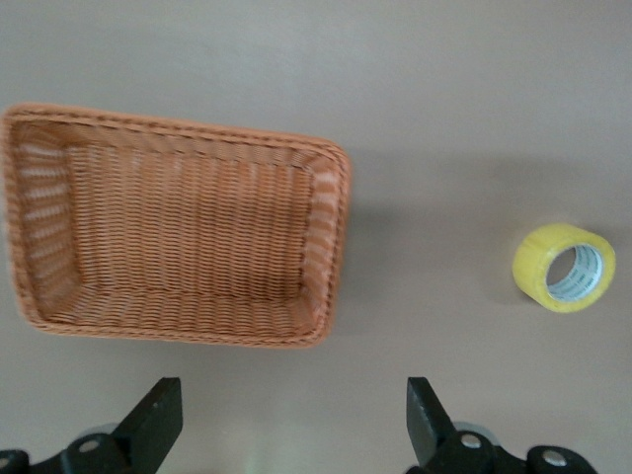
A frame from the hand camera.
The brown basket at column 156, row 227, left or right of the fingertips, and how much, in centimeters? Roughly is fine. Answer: left: 18
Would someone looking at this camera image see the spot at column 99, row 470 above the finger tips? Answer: no
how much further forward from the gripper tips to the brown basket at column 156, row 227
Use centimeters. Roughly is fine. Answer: 29
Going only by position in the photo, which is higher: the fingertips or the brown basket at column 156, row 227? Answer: the brown basket at column 156, row 227
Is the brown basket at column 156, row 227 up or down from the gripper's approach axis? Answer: up
